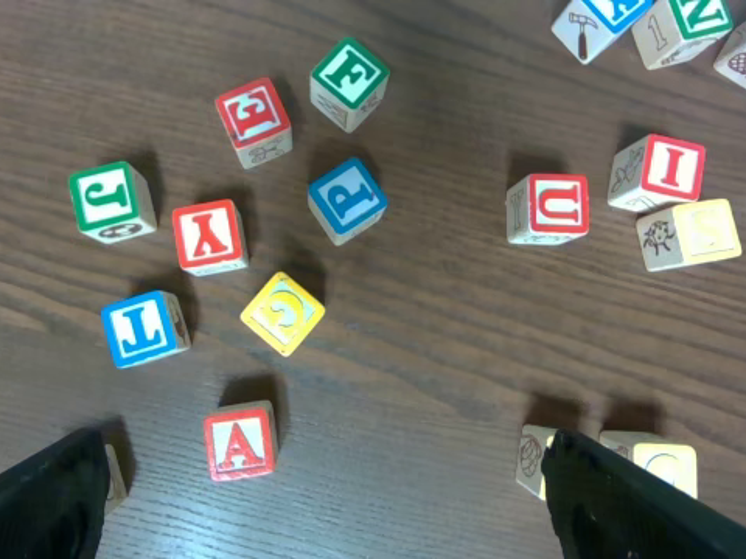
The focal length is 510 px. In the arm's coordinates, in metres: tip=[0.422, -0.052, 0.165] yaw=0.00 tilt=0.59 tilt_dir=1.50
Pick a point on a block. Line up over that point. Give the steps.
Block: at (347, 87)
Going straight down, the gripper lands at: (305, 389)
Offset right in the image ≈ 0.019 m
Offset up in the image ≈ 0.151 m
Image right, in the arm's axes = (cos(yaw), sin(yaw)) = (cos(0.00), sin(0.00)) = (1.000, 0.000)
Image up, in the arm's axes = (-sin(yaw), cos(yaw)) = (0.000, 1.000)
Move = offset right × image right + offset up × image up = 0.019 × (1.000, 0.000) + 0.151 × (0.000, 1.000) = (0.019, 0.151) m
New position = tip + move = (0.422, -0.052) + (0.019, 0.151) = (0.441, 0.099) m
Distance to move = √(0.019² + 0.151²) = 0.152 m
Lined up before the move (within 0.02 m)? 0.152 ≥ 0.02, so no
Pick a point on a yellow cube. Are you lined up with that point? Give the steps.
Yellow cube: at (686, 233)
Going straight down, the gripper lands at: (305, 389)
Offset right in the image ≈ 0.188 m
Offset up in the image ≈ 0.079 m
Image right, in the arm's axes = (cos(yaw), sin(yaw)) = (cos(0.00), sin(0.00)) = (1.000, 0.000)
Image up, in the arm's axes = (-sin(yaw), cos(yaw)) = (0.000, 1.000)
Move = offset right × image right + offset up × image up = 0.188 × (1.000, 0.000) + 0.079 × (0.000, 1.000) = (0.188, 0.079) m
New position = tip + move = (0.422, -0.052) + (0.188, 0.079) = (0.610, 0.027) m
Distance to move = √(0.188² + 0.079²) = 0.204 m
Lined up (within 0.02 m)? 0.204 ≥ 0.02, so no
